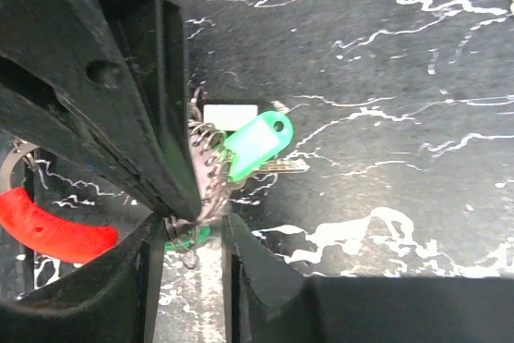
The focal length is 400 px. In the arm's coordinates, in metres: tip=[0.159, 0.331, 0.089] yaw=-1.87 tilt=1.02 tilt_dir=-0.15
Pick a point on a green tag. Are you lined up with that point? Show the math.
Green tag: pixel (261, 138)
Where the gripper would land, going straight down: (190, 221)
Gap right in the picture ~ 0.023 m
Gap up in the picture ~ 0.038 m
Picture right, in the arm's axes = (cos(yaw), sin(yaw)) = (cos(-1.87), sin(-1.87)) = (-0.295, -0.956)
Picture up, in the arm's axes = (-sin(yaw), cos(yaw)) = (0.956, -0.295)
Move = gap right * picture right + gap up * picture up = 0.023 * (-0.295, -0.956) + 0.038 * (0.956, -0.295) = (0.030, -0.033) m
Goal = tip + move = (0.159, 0.331) + (0.030, -0.033) = (0.189, 0.298) m
Length of the move = sqrt(0.030**2 + (-0.033)**2) = 0.045 m
Lined up (within 0.02 m)? 0.045 >= 0.02, so no
